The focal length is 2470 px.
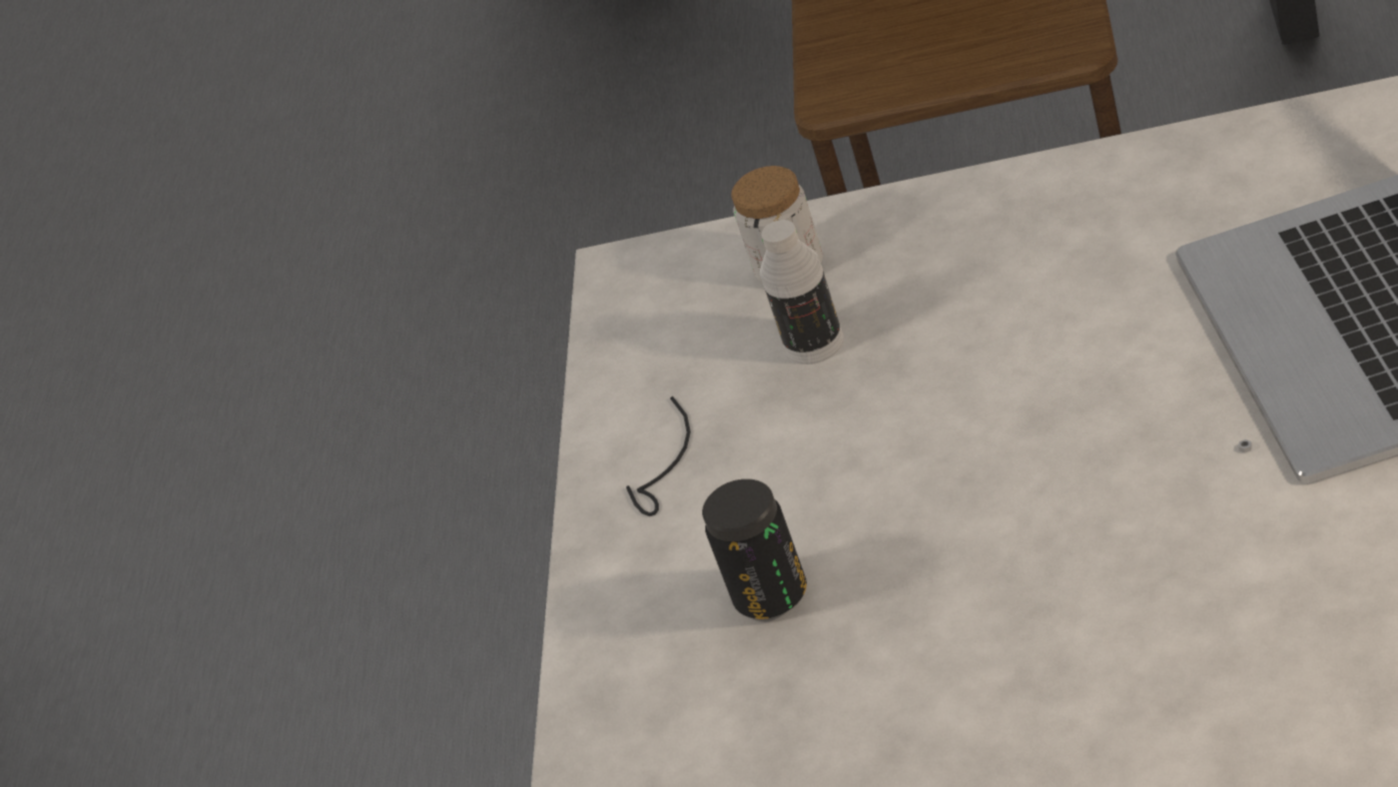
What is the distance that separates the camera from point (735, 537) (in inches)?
76.23

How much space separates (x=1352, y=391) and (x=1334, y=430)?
4.7 cm

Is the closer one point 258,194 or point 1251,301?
point 1251,301

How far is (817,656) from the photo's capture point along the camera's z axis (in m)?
1.955

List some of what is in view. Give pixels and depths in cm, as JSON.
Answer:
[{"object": "bottle", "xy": [799, 296], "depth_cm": 216.8}]

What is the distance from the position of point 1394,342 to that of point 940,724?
50.8 cm

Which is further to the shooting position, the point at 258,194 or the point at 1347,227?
the point at 258,194

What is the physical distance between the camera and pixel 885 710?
6.216 feet

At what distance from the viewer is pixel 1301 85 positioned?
12.647 feet

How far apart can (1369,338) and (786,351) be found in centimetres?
51.3

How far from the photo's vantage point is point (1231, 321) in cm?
209.3

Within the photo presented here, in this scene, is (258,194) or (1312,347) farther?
(258,194)

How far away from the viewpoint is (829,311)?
2.197m

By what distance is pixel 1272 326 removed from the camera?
6.808 ft

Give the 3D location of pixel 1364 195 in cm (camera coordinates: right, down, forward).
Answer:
(58.4, -17.4, 216.6)

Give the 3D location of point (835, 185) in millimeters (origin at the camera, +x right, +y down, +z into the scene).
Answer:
(187, -286, 3391)

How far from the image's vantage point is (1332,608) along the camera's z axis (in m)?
1.849

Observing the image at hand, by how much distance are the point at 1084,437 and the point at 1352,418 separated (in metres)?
0.218
